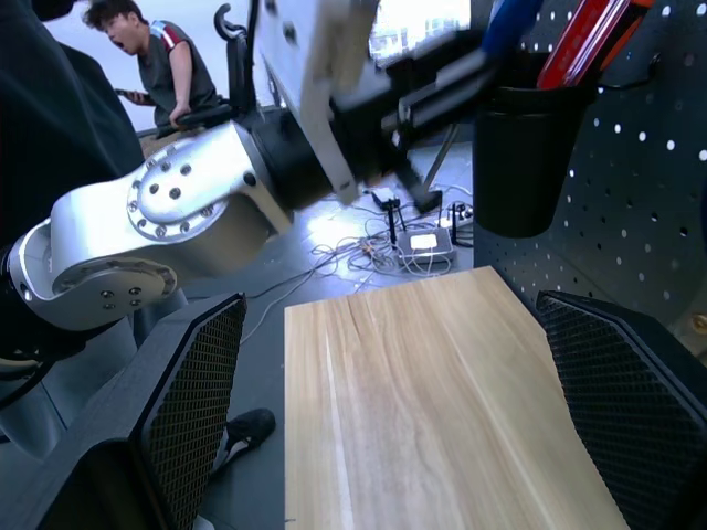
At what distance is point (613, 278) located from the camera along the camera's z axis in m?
0.328

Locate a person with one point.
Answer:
(149, 62)

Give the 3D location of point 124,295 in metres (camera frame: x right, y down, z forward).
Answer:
(-0.107, 0.015, 0.207)

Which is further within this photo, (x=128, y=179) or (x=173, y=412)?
(x=128, y=179)

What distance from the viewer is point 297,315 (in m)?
0.561

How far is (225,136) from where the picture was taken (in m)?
0.190

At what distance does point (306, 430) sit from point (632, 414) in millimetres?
365

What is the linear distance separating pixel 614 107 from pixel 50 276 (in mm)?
347

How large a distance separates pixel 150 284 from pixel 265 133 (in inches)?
3.53

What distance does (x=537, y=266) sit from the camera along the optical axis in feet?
1.481

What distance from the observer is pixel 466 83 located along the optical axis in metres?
0.201

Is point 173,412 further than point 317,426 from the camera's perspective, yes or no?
No

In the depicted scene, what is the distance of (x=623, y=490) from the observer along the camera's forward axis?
0.243 ft

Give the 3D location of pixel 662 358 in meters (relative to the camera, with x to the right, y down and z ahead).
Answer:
(0.049, 0.015, 0.067)

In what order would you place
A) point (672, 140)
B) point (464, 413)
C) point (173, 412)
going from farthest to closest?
point (464, 413), point (672, 140), point (173, 412)

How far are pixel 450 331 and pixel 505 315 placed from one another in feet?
0.220

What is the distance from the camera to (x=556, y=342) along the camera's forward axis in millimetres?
98

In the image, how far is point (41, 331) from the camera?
0.735 ft
